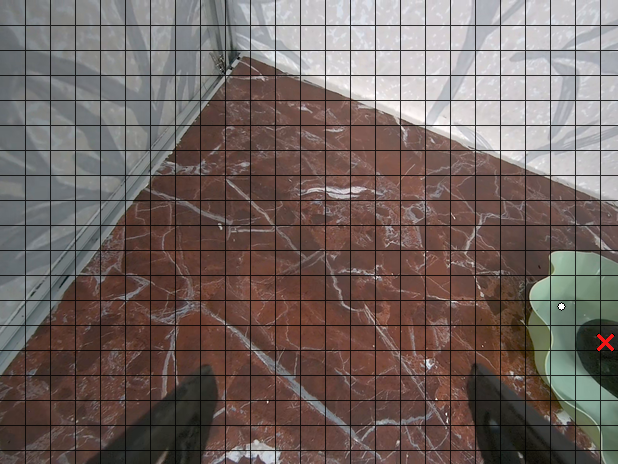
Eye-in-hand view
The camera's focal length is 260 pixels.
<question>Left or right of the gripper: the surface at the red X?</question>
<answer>Right.</answer>
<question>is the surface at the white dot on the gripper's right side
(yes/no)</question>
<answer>Yes.</answer>
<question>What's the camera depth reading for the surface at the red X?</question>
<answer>28.1cm.</answer>
